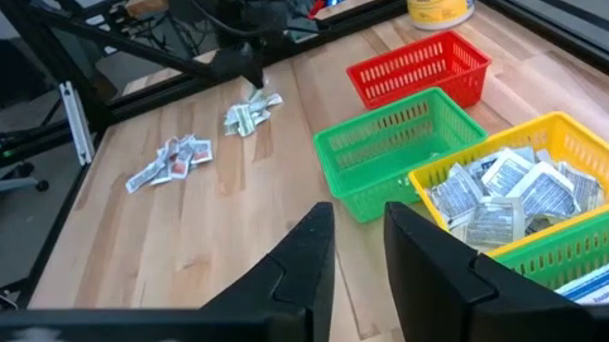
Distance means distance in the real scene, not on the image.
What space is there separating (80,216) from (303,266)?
623mm

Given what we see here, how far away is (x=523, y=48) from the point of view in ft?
1.775

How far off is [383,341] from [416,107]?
253mm

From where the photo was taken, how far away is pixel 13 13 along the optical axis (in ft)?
2.182

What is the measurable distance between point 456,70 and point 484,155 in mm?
212

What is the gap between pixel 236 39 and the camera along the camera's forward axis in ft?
1.866

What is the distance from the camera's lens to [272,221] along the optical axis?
46.3 centimetres

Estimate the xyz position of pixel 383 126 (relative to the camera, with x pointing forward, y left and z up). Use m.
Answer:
(0.461, -0.091, 0.051)

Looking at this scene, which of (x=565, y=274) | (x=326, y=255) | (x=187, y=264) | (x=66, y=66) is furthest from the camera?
(x=66, y=66)

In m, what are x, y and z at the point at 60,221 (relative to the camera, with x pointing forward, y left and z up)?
(0.612, 0.351, -0.072)

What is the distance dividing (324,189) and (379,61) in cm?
19.8

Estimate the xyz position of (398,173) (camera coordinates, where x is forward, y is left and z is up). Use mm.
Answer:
(365, -85, -2)

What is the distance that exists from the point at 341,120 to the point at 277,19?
173mm

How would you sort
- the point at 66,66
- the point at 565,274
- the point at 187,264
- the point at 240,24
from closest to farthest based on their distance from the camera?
the point at 565,274, the point at 187,264, the point at 240,24, the point at 66,66

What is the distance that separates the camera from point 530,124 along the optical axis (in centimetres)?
35.7

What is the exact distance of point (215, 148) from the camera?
2.026 feet

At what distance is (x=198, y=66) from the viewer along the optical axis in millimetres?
785

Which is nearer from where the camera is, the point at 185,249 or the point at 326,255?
the point at 326,255

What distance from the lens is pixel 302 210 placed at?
461 mm

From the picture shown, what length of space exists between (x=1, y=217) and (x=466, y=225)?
2.995 m

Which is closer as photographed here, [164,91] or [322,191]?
[322,191]

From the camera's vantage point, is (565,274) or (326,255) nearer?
(326,255)

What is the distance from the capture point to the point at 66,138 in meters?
0.813
